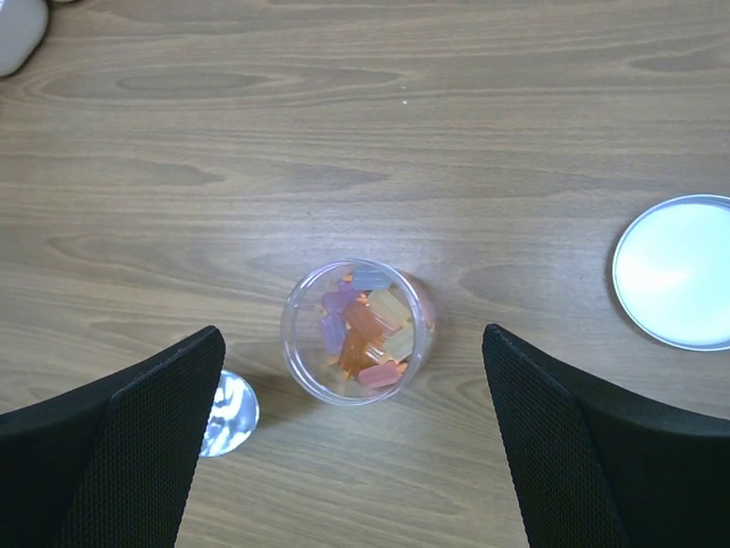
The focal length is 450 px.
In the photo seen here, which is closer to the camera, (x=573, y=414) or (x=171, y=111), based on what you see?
(x=573, y=414)

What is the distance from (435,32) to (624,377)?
256 mm

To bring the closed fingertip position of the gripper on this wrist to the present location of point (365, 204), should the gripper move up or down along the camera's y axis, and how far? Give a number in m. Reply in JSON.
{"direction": "up", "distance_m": 0.070}

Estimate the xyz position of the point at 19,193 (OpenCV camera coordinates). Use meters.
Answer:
(-0.336, -0.080, 0.426)

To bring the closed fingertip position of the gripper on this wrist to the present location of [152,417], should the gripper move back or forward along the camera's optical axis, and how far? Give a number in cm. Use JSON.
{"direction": "back", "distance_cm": 4.8}

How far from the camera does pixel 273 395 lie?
1.075 feet

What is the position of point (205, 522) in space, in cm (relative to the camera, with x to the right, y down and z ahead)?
(-12.4, 18.7, 33.8)

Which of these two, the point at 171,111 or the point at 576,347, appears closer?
the point at 576,347

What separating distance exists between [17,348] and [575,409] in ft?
1.62

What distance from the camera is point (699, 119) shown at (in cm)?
25.7

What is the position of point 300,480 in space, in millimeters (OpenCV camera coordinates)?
(-48, 145, 317)

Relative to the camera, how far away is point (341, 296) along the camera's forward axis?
0.29m

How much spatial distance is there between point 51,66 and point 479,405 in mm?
490

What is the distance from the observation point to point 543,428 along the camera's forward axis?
0.10m

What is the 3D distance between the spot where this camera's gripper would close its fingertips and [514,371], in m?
0.06

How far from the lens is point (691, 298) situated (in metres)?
0.25

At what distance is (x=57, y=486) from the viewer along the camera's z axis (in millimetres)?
71

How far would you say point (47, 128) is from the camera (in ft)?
1.38

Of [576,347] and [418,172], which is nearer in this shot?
[576,347]

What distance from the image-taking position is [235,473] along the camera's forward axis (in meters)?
0.33

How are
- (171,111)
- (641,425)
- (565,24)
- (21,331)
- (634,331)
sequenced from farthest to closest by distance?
(21,331), (171,111), (565,24), (634,331), (641,425)

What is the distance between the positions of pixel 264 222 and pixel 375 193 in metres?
0.09

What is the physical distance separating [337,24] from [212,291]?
0.736 feet

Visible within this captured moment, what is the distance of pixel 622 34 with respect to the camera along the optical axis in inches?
10.73

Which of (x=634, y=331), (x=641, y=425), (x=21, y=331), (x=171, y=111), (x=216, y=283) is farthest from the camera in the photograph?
(x=21, y=331)

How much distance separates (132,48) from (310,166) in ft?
0.71

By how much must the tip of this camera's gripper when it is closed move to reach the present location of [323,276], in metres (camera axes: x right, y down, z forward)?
(-0.021, -0.019, 0.125)
